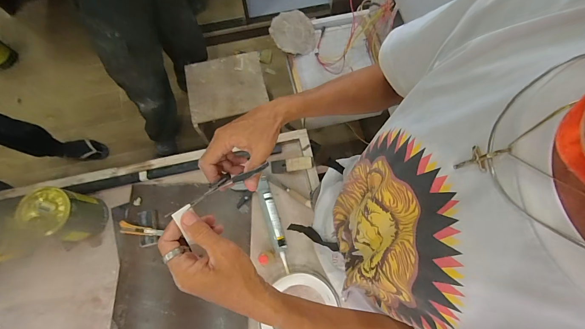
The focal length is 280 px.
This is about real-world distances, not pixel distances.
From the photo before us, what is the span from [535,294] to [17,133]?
5.607 ft

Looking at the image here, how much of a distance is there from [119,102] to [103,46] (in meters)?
0.757

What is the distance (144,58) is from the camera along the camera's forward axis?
3.443 feet

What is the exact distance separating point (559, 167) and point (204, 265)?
29.4cm

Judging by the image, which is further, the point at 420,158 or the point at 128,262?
the point at 128,262

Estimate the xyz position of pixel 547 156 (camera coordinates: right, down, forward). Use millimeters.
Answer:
(153, -5, 170)

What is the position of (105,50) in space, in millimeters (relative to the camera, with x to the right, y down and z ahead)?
(-624, -380, 940)

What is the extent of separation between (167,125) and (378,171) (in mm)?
1310

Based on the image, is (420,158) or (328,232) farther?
(328,232)

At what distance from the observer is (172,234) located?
0.299 m

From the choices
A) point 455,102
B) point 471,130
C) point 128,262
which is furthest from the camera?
point 128,262

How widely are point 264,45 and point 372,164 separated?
5.416 feet

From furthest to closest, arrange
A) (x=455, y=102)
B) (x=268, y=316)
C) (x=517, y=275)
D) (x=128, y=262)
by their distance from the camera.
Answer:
(x=128, y=262)
(x=268, y=316)
(x=455, y=102)
(x=517, y=275)

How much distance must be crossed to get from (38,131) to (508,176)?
1.752 metres

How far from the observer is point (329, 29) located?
45.48 inches

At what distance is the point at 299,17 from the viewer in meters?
1.108

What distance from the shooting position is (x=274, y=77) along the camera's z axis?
1643mm

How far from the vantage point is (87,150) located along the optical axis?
1.501 metres

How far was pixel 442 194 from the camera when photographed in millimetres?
243

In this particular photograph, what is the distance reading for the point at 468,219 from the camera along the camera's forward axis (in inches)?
8.43

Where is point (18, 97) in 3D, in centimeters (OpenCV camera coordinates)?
(-153.4, -37.8, 158.3)

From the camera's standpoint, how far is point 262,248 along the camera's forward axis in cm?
107.6

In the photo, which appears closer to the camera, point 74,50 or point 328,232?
point 328,232
